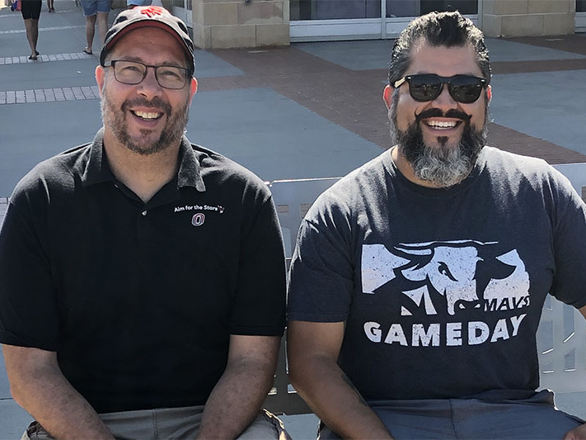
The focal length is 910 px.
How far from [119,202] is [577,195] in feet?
4.53

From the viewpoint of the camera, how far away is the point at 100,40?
18175 mm

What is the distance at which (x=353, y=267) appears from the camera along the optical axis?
8.67ft

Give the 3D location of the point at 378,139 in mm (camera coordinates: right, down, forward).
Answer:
(814, -767, 8587)

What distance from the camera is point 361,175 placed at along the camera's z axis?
2778mm

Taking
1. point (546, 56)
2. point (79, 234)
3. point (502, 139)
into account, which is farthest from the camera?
point (546, 56)

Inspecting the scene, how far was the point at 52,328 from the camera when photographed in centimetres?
257

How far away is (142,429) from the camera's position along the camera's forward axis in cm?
262

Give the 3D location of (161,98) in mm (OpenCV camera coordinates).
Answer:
(-391, -359, 2689)

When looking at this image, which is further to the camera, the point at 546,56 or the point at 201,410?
the point at 546,56

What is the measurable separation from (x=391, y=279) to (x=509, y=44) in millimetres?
14199

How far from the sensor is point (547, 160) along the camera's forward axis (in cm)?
766

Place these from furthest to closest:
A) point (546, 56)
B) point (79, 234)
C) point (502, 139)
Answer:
point (546, 56) > point (502, 139) > point (79, 234)

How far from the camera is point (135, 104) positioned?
268 cm

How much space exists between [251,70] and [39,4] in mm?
4326

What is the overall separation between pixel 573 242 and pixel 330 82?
9708mm

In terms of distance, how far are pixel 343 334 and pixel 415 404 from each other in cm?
29

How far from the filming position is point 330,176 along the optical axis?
726 cm

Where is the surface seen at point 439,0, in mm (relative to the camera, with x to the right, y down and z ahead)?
(2836, -4238, 17476)

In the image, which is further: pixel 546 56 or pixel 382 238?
pixel 546 56

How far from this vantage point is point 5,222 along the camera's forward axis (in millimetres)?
2570

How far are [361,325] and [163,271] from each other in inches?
23.5

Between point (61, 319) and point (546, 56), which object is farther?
point (546, 56)
